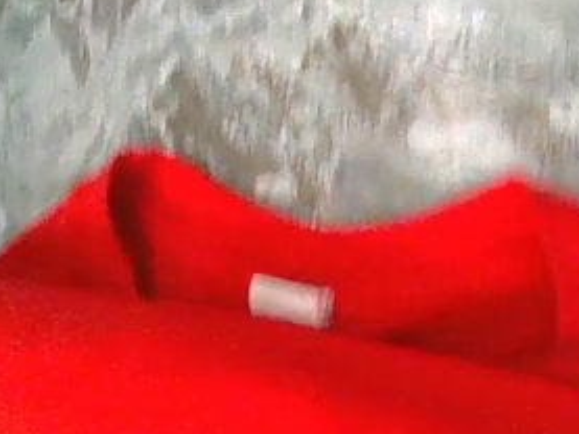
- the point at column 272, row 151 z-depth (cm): 24.2
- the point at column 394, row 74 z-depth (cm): 21.6
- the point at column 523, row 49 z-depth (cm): 19.2
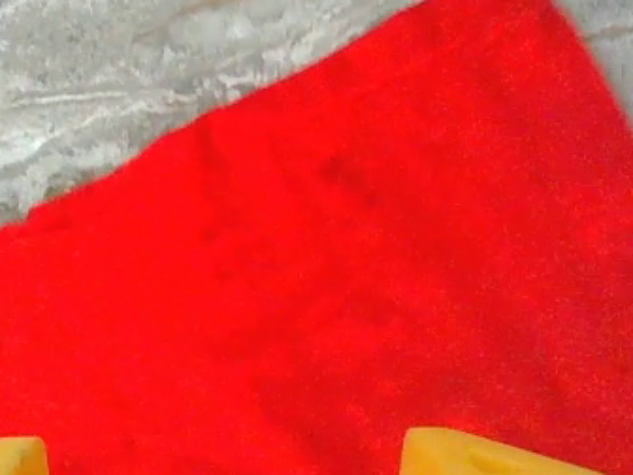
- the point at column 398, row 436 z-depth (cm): 22.7
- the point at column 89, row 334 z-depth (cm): 26.5
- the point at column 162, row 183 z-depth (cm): 26.1
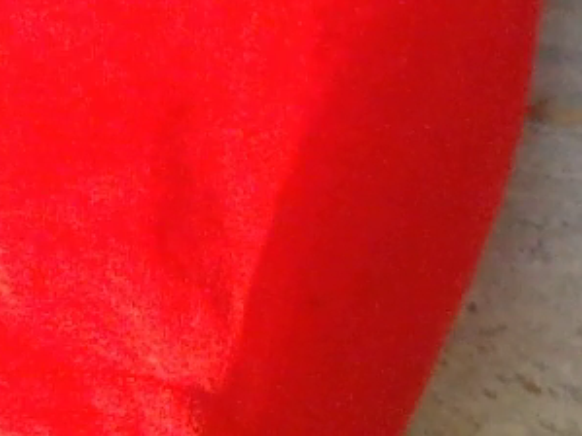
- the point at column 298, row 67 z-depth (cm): 8.2
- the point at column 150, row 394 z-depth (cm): 10.5
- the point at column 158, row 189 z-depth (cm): 9.6
